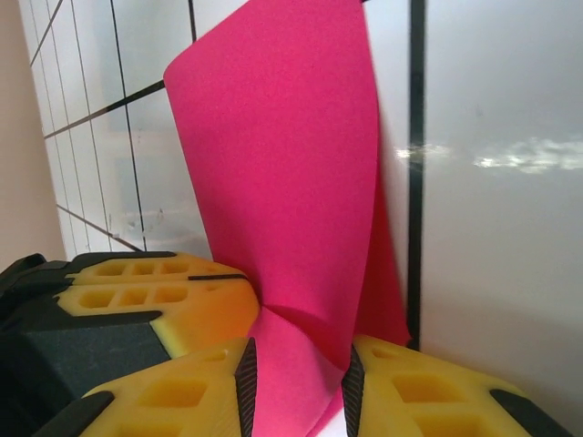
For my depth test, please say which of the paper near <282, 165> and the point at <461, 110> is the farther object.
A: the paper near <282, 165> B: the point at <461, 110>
A: the paper near <282, 165>
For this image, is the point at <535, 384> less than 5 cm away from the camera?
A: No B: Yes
A: No
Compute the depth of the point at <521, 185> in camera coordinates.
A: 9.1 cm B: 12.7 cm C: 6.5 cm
C: 6.5 cm
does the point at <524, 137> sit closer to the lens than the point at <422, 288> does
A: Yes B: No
A: Yes
